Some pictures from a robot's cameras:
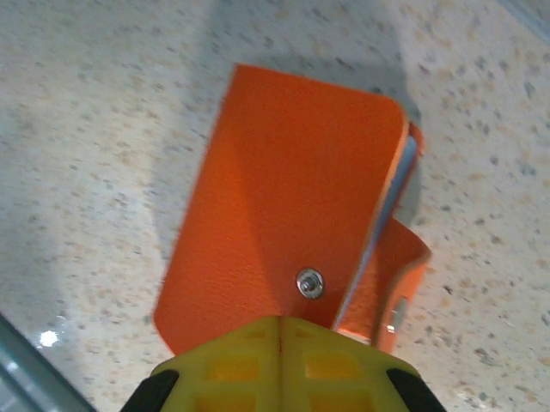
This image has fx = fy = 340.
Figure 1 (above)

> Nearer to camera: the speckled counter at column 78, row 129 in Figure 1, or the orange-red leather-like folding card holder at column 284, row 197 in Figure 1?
The orange-red leather-like folding card holder.
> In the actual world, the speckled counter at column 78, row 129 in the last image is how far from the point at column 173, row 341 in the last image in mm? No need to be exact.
123 mm.
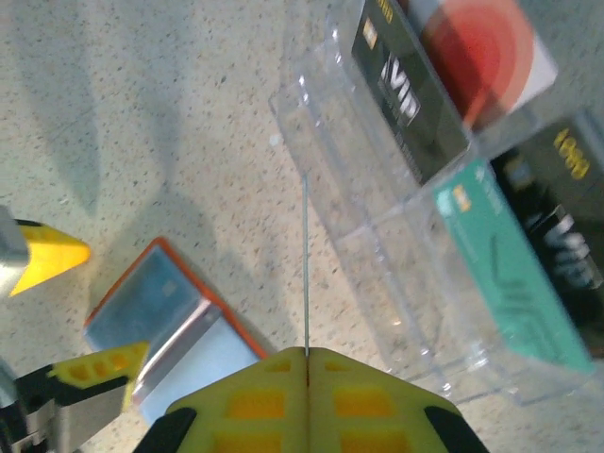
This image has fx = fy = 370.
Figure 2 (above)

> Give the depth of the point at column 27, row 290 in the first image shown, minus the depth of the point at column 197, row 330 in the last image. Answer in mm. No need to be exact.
-58 mm.
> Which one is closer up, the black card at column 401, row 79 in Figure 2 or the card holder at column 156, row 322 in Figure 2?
The black card.
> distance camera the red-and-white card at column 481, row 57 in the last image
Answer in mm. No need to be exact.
142 mm.
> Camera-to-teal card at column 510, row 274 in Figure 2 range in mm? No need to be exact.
150 mm.
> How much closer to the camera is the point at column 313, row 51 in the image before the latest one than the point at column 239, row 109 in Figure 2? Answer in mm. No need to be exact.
152 mm.
